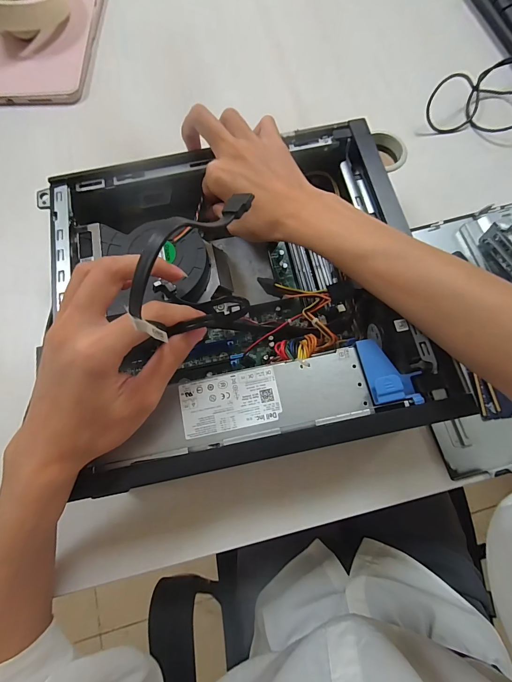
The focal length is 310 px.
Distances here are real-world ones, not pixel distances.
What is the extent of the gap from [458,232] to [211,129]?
302 millimetres

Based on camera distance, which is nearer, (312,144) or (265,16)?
(312,144)

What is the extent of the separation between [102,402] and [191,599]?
413 mm

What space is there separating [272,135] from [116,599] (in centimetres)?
125.8

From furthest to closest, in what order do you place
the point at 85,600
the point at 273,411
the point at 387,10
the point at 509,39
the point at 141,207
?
1. the point at 85,600
2. the point at 387,10
3. the point at 509,39
4. the point at 141,207
5. the point at 273,411

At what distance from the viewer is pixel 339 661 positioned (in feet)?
0.822

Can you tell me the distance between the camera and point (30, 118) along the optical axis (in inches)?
17.64

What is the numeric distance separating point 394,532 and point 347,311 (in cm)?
38.2

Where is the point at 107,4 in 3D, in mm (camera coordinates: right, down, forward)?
(-235, -533, 496)

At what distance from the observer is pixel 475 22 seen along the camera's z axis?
0.461 m

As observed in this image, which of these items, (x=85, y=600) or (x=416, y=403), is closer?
(x=416, y=403)

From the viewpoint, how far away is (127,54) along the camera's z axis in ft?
1.549

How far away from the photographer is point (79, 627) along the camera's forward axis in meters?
0.898

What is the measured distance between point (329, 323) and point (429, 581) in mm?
383

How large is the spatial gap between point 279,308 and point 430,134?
12.94 inches

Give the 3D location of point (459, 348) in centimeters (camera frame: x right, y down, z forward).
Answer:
(13.7, 0.5, 21.1)

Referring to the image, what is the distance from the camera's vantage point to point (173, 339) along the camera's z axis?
8.19 inches

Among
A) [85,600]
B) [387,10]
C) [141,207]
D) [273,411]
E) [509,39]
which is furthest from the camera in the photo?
[85,600]

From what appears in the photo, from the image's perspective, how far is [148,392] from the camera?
0.198 m

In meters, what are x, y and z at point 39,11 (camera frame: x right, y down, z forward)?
(-0.321, -0.489, 0.465)

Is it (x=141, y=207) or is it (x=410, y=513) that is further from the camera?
(x=410, y=513)

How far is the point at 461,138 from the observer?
415 mm

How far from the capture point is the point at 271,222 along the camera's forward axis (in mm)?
267
